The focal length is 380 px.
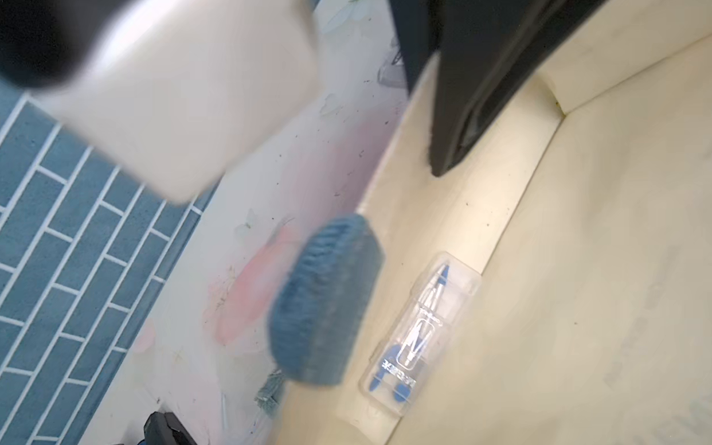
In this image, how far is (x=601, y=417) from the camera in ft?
0.72

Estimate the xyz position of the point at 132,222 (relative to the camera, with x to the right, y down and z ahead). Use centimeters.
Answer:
(-34.3, 0.1, 56.4)

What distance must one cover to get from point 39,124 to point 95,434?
416mm

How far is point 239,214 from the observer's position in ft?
1.83

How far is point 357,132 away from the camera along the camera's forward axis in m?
0.51

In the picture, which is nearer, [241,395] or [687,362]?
[687,362]

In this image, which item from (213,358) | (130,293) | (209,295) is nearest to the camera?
(213,358)

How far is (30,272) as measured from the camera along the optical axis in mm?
481

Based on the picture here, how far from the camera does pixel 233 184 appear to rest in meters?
0.60

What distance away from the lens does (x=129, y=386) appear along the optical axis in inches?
20.63

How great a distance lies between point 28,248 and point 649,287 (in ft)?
2.12

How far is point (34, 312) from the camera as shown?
492 millimetres

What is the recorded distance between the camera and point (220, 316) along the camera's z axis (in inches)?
19.35

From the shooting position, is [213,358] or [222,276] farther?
[222,276]

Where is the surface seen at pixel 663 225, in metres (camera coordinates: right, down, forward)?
(0.169, 0.003, 0.231)

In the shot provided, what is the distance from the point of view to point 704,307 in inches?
8.27

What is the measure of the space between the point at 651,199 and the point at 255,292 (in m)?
0.39

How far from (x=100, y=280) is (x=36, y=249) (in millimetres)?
92

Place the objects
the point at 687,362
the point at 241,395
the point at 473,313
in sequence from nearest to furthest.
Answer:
the point at 687,362 < the point at 473,313 < the point at 241,395

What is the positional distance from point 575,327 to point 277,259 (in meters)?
0.33

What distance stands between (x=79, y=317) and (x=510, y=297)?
1.935 feet

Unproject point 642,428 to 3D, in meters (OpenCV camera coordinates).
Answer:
(0.151, 0.103, 0.208)
